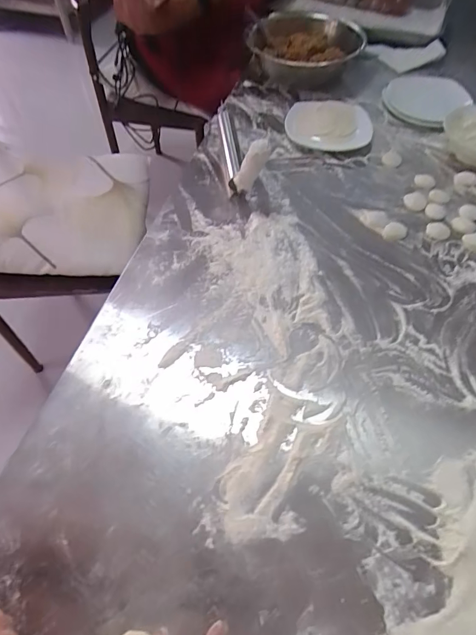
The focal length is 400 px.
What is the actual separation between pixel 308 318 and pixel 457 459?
0.855 feet

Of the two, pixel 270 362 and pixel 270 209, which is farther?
pixel 270 209

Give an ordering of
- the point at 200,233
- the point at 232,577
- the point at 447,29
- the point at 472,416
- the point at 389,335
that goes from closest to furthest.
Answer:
1. the point at 232,577
2. the point at 472,416
3. the point at 389,335
4. the point at 200,233
5. the point at 447,29

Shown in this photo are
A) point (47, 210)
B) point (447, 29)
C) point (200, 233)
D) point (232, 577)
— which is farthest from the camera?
point (447, 29)

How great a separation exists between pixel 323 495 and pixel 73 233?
739mm

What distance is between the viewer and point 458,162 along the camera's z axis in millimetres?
802

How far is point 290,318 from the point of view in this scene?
0.602m

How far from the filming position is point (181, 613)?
16.21 inches

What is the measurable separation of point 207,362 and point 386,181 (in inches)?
20.26

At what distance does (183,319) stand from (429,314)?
0.372 metres

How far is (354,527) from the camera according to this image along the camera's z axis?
0.447 m

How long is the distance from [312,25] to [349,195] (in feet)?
1.889

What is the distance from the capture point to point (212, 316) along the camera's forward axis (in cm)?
61.2

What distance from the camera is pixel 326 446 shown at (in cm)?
49.5

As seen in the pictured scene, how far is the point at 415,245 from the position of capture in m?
0.683

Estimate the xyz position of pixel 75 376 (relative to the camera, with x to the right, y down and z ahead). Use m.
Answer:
(-0.222, 0.080, 0.559)

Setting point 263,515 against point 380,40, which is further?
point 380,40

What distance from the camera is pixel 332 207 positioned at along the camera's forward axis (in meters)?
0.734

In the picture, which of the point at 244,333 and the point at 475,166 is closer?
the point at 244,333

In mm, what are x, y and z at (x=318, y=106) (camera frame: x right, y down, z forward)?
(187, -491, 914)

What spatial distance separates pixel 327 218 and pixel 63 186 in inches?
24.07

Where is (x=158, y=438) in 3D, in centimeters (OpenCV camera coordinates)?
(-9.9, 14.9, 50.7)

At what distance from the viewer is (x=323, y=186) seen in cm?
76.8
